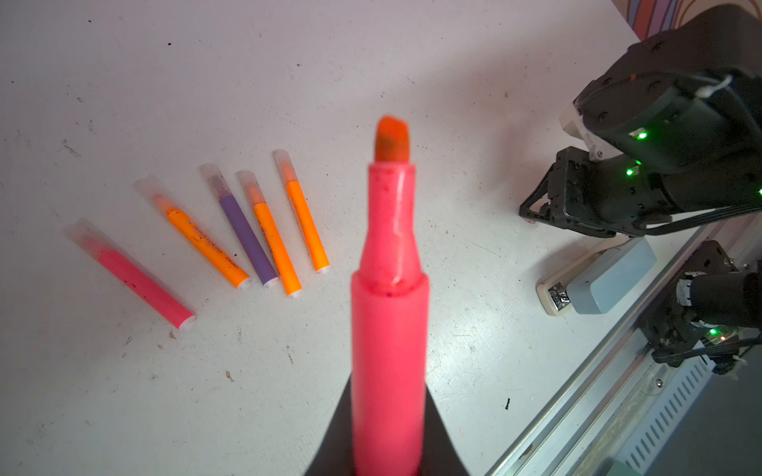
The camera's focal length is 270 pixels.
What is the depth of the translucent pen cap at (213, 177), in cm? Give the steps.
Physical size ≈ 4.1 cm
Edges: (206, 163), (224, 196)
Size in the image = √((224 − 206)² + (196 − 163)²) = 38 px
Depth = focal length × physical size ÷ size in the image = 270 × 4.1 ÷ 38 = 29.1 cm
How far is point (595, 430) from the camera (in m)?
0.32
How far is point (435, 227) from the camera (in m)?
0.32
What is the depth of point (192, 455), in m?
0.24
